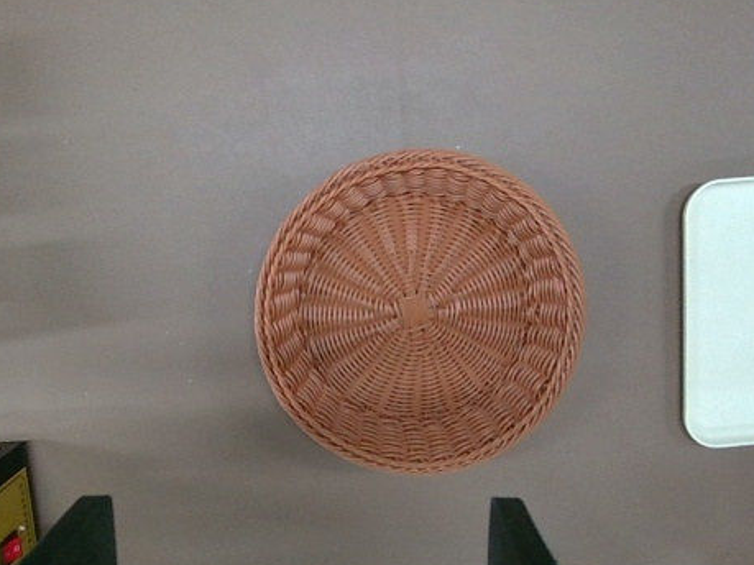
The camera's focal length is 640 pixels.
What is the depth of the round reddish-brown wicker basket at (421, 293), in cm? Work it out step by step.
Real size ≈ 29.0 cm
Opposite edges: (303, 428), (536, 196)
Size in the image = √((536 − 303)² + (428 − 196)²) = 329 px
Distance from the camera = focal length × real size ÷ size in the image = 640 × 29.0 ÷ 329 = 56.4 cm
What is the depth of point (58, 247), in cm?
60.9
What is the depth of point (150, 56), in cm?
58.4
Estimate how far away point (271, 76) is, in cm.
58.7
